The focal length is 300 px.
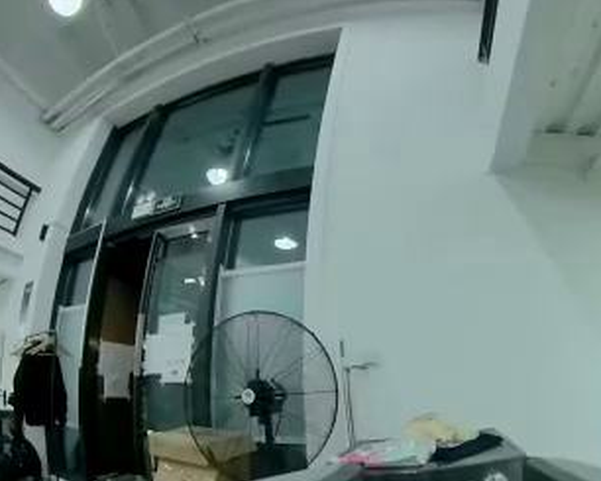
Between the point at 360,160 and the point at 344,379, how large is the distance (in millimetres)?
1428

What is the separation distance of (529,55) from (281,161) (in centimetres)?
221.7

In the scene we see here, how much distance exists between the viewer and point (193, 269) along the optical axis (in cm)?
267.2

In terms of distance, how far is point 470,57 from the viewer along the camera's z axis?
2.258 meters

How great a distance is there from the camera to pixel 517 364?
1101 millimetres

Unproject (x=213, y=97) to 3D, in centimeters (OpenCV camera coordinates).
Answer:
(-116.3, -177.4, 398.6)

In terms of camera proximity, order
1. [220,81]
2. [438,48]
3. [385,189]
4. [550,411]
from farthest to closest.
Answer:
[220,81], [438,48], [385,189], [550,411]

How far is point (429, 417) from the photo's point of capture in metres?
0.862

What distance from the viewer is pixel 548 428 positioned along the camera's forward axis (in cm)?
88.1

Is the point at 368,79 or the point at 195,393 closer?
the point at 195,393

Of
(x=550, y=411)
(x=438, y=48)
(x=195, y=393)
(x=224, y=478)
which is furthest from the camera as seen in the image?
(x=438, y=48)

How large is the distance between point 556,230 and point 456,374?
1073 mm

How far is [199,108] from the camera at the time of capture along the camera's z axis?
3.985 meters

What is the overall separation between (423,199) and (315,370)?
1.191 m

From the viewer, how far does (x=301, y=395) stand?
149.6 centimetres

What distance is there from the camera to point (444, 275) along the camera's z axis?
1474mm

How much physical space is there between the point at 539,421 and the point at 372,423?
2.894 feet

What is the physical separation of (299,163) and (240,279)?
3.707 ft

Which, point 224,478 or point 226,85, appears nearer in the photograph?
point 224,478

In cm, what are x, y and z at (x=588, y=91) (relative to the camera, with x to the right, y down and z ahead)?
(150.7, -104.0, 118.5)

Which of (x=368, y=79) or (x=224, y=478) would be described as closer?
(x=224, y=478)

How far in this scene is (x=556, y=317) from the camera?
3.641ft

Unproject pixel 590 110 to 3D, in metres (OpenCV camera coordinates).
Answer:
(1.653, -0.989, 1.282)
